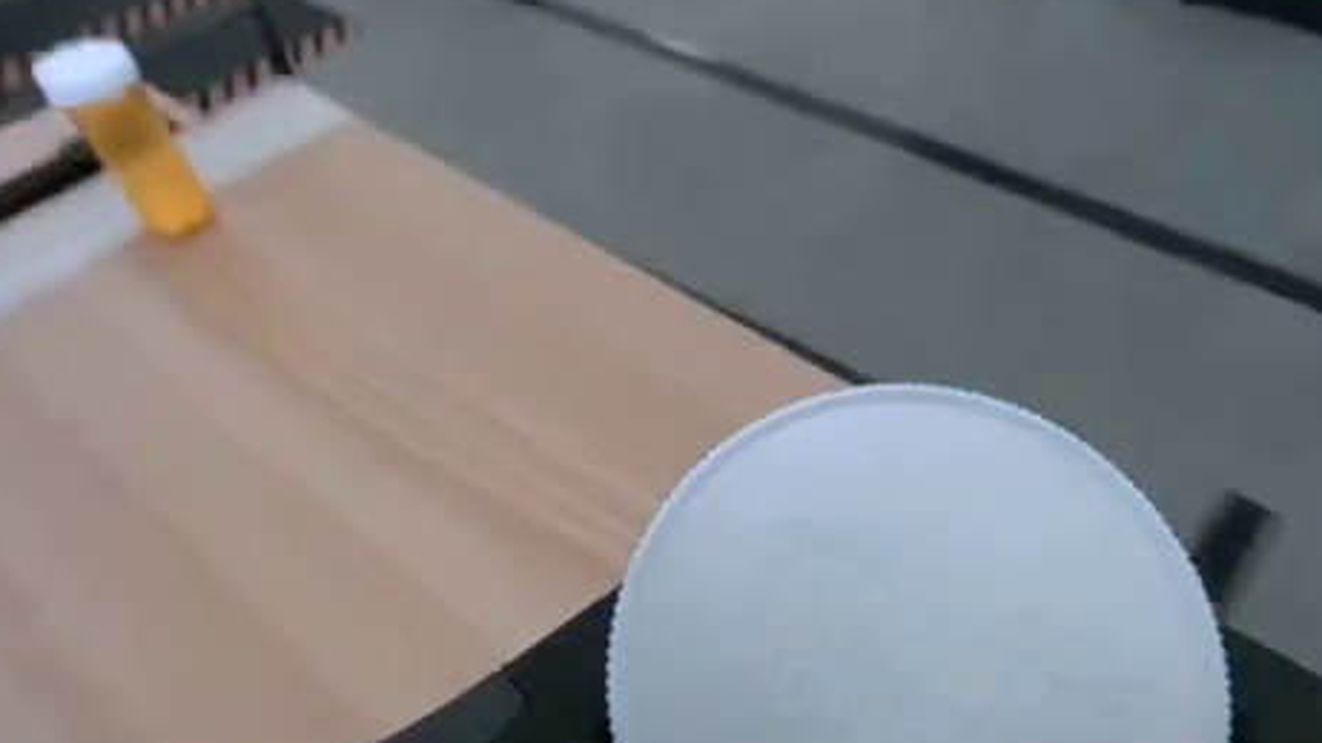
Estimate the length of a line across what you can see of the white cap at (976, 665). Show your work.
Actual span ≈ 4.5 cm
Edge pixels: (606, 665), (1225, 665)
Span in the image = 1225 − 606 = 619 px
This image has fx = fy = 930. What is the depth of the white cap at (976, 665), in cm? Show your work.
Distance = focal length × actual span / span in the image = 930 × 4.5 / 619 = 6.8 cm
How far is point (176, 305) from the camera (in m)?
0.303
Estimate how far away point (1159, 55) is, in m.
2.142
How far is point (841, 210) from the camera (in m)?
1.830
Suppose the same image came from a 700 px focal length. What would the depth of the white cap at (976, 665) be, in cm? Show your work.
Distance = focal length × actual span / span in the image = 700 × 4.5 / 619 = 5.1 cm
